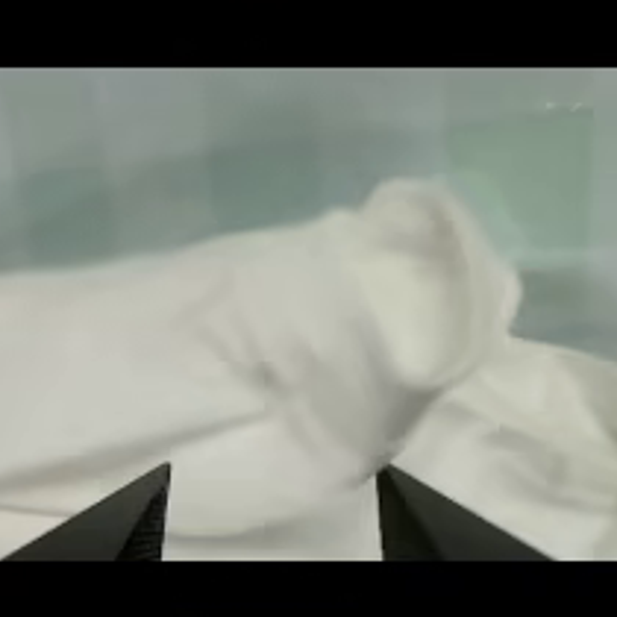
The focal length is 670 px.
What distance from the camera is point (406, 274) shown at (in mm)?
251

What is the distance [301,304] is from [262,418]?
0.165 ft

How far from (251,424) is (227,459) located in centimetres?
2.0

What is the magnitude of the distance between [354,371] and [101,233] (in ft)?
0.392

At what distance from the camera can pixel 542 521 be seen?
251 mm

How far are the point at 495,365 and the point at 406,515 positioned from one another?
0.098 m

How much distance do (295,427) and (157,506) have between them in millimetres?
104

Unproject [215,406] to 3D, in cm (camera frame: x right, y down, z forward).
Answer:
(-3.8, 4.0, 27.2)

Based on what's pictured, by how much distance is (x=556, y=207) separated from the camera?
23.0cm

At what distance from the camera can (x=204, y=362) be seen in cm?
27.2

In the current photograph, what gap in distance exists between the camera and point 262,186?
0.258m

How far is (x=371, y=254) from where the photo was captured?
253 millimetres

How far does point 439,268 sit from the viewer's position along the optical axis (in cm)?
24.7

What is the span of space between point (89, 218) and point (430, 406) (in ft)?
0.517

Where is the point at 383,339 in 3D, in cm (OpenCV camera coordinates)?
(2.8, 1.2, 25.3)

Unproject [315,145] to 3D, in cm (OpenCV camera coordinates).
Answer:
(0.2, -5.9, 24.8)

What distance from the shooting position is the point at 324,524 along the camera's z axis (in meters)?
0.274

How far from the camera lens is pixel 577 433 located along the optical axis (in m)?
0.243
